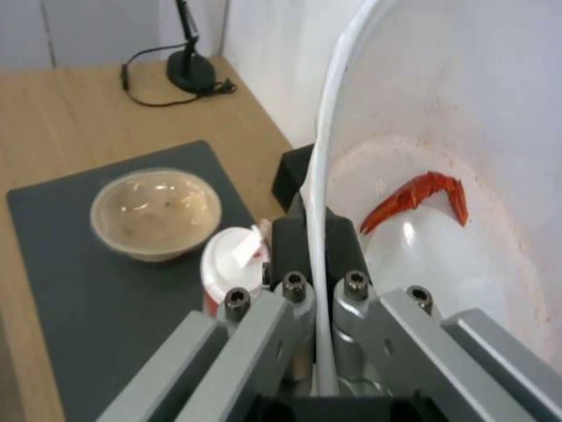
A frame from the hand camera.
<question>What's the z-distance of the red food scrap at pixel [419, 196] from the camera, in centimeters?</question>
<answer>19.7</answer>
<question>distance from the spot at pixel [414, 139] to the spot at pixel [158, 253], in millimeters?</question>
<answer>417</answer>
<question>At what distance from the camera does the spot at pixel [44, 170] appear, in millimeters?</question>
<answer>559</answer>
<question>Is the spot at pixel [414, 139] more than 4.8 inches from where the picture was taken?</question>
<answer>yes</answer>
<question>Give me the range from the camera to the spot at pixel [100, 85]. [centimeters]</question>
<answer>73.0</answer>
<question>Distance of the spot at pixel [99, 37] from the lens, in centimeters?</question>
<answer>107.9</answer>
